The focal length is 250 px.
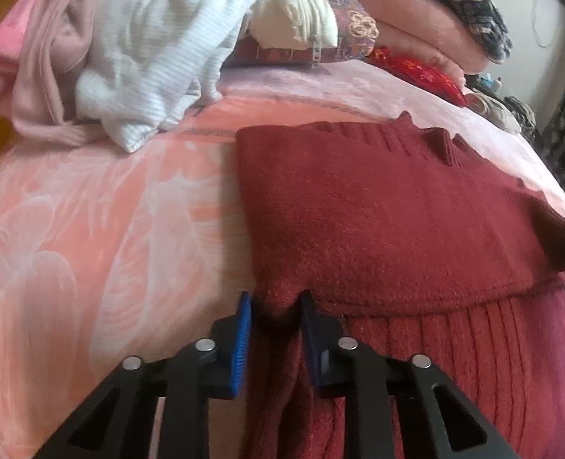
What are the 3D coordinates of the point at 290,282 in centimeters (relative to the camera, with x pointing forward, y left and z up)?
(12.0, -0.4, -2.6)

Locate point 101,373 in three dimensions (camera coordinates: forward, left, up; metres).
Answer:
(0.093, 0.103, -0.082)

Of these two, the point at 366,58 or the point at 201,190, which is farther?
the point at 366,58

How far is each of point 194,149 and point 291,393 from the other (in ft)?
0.710

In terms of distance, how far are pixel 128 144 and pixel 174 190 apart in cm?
8.8

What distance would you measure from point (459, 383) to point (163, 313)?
0.605ft

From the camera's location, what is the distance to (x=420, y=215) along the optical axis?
0.525ft

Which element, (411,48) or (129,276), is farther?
(411,48)

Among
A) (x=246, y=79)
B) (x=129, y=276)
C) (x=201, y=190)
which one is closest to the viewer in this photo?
(x=129, y=276)

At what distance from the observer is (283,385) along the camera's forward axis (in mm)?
97

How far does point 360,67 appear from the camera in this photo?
1.580ft

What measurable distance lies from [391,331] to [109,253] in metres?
0.190

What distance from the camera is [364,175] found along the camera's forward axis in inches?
6.84

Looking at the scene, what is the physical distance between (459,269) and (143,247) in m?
0.222

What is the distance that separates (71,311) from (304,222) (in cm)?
16.5

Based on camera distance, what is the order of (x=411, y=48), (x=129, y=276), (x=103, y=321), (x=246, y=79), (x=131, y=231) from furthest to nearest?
(x=411, y=48) > (x=246, y=79) > (x=131, y=231) > (x=129, y=276) > (x=103, y=321)

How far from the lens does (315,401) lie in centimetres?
9.0

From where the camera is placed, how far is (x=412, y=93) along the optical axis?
0.422 m

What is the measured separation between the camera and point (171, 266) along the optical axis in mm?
144

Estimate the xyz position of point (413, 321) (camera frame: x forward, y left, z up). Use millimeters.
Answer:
(124, -78, -54)

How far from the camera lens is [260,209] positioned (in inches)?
6.07

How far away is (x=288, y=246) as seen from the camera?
0.132m
